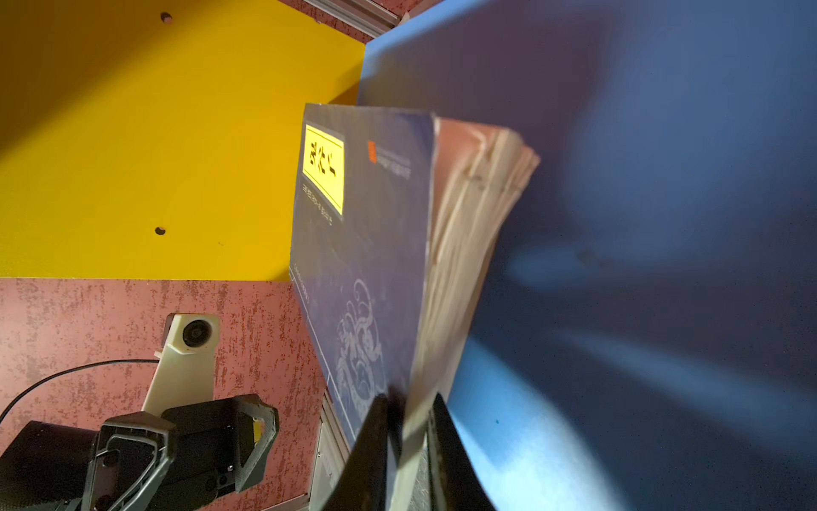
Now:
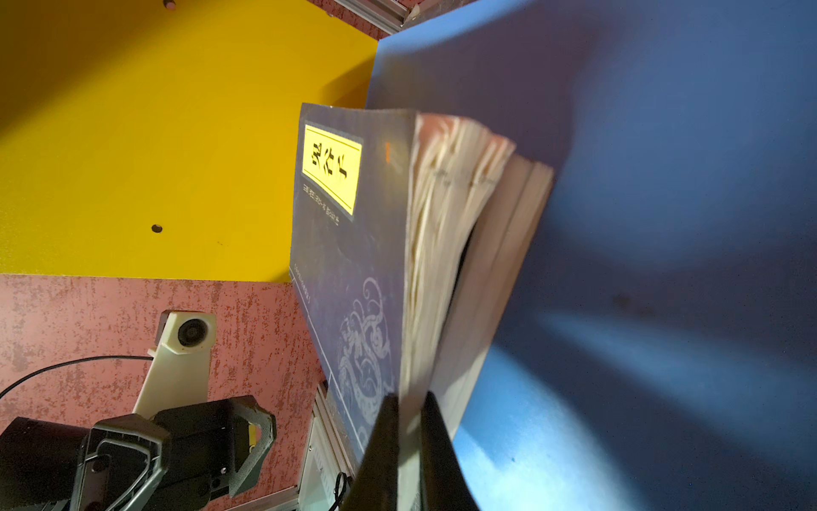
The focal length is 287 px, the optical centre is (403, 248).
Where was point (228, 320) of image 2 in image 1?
[234, 327]
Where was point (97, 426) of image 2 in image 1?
[107, 423]
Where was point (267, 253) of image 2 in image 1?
[266, 252]
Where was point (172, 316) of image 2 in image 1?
[177, 317]
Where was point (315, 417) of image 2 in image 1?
[323, 422]
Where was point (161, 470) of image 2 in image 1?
[168, 460]
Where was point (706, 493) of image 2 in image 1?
on the gripper
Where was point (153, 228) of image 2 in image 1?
[157, 230]
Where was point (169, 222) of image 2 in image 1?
[171, 224]
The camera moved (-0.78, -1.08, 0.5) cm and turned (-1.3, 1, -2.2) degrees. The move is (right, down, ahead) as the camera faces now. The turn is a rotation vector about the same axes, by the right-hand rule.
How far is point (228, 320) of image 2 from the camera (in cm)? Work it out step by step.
Same point in image 1: (234, 327)
Lens distortion: small
Corrected for the turn = (234, 327) rotated by (1.3, -1, 2.2) degrees = (225, 314)
Shift in y = 314 - 320 = -6 px, too small to triangulate
Depth by eye ≈ 53.6 cm
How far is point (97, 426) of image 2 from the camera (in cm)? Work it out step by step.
Same point in image 1: (107, 423)
Lens distortion: small, but non-square pixels can throw off triangulation
Depth by eye ≈ 18.3 cm
